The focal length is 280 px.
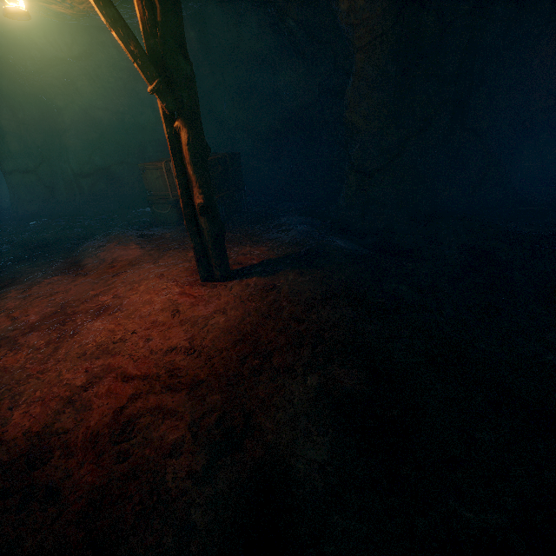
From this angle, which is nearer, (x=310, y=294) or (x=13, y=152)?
(x=310, y=294)

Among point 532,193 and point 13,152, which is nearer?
point 532,193

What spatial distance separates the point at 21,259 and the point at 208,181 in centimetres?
565

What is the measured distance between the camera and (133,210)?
1006 centimetres

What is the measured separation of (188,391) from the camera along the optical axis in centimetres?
284

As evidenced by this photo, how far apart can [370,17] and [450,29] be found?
171 centimetres

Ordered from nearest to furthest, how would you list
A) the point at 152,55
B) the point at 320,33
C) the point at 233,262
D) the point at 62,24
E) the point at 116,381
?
the point at 116,381
the point at 152,55
the point at 233,262
the point at 320,33
the point at 62,24

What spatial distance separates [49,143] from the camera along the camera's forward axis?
988cm

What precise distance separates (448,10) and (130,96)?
9.74 meters

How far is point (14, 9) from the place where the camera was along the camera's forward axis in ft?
9.44

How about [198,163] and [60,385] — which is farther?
[198,163]

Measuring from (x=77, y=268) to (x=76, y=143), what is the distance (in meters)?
6.41

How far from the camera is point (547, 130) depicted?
879 centimetres

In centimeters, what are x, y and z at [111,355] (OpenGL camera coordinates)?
(-201, -94, -336)

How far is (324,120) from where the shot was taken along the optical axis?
8141 millimetres

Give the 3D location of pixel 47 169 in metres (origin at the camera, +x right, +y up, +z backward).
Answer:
(-8.13, 3.81, -9.80)

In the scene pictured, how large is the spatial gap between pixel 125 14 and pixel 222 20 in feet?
7.99

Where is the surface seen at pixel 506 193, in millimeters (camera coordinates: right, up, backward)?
(5765, 2141, -7027)

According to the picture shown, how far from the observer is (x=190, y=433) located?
2.44 m

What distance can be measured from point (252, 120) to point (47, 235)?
7.10m

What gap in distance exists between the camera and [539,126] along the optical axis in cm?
843

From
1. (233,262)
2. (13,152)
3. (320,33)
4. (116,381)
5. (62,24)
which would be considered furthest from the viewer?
(13,152)

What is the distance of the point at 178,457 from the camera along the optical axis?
2.28 m
